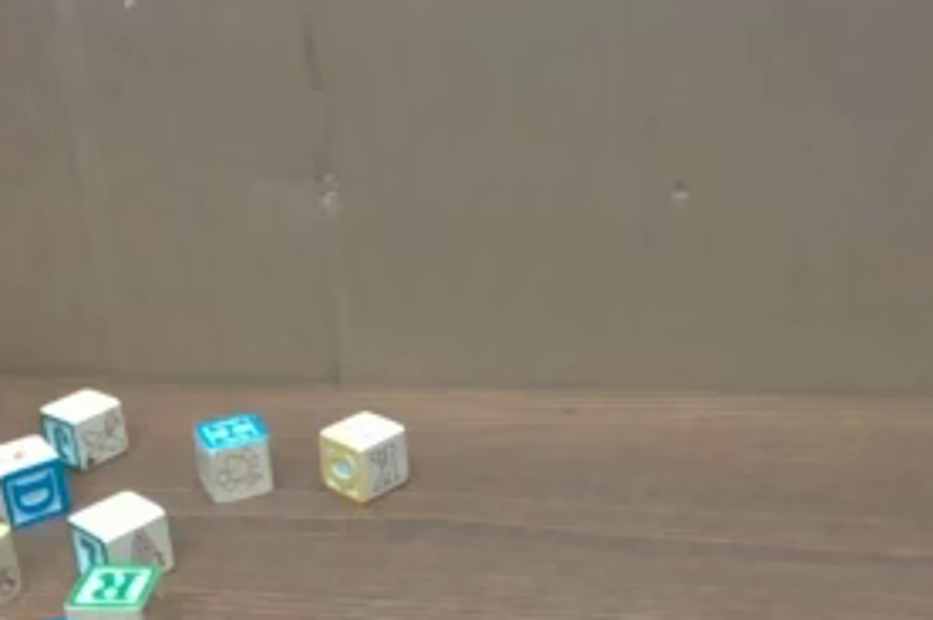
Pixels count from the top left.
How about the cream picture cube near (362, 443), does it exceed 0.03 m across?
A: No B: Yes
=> B
